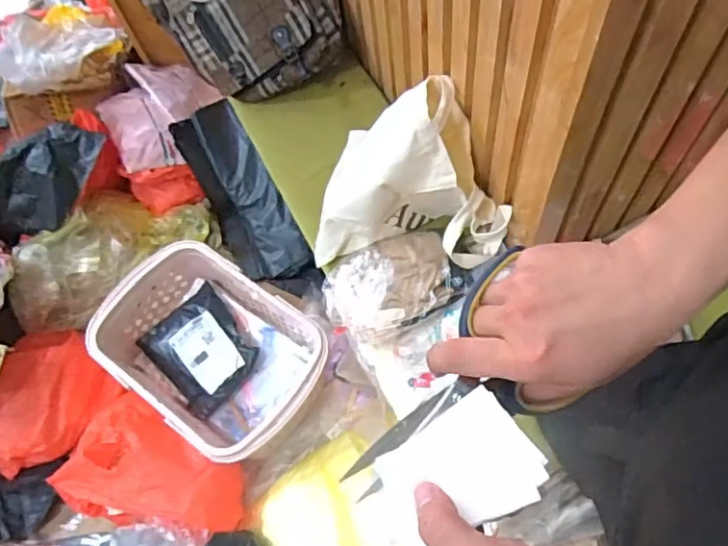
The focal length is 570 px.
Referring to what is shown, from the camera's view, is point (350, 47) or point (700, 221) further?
point (350, 47)

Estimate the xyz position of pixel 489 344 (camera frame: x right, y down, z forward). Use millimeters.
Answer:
(73, 41, 327)

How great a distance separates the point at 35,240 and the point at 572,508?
44.81 inches

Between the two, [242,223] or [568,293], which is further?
[242,223]

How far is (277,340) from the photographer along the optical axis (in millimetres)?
1207

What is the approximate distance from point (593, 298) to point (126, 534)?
1137 mm

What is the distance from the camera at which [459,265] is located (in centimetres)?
90.2

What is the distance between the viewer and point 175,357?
3.894ft

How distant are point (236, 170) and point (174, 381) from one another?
0.508 meters

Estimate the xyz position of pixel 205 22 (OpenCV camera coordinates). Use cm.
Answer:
(-30.4, -48.4, 111.9)

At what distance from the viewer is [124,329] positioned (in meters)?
1.209

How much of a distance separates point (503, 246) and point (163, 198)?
83.7cm

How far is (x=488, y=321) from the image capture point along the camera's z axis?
34.2cm

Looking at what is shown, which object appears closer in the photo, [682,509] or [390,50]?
[682,509]

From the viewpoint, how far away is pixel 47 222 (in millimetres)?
1286

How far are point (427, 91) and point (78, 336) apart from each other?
0.939 meters

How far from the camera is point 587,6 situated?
1.663 feet

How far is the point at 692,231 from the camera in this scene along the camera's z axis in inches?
12.52

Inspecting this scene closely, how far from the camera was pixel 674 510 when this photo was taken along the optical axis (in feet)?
1.119

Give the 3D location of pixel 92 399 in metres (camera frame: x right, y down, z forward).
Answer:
(-0.547, 0.256, 1.208)

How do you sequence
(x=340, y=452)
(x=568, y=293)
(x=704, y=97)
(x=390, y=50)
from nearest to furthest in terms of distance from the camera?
(x=568, y=293) < (x=704, y=97) < (x=390, y=50) < (x=340, y=452)

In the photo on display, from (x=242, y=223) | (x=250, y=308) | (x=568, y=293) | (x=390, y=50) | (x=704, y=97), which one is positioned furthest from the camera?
(x=242, y=223)

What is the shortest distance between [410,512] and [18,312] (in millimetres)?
1161
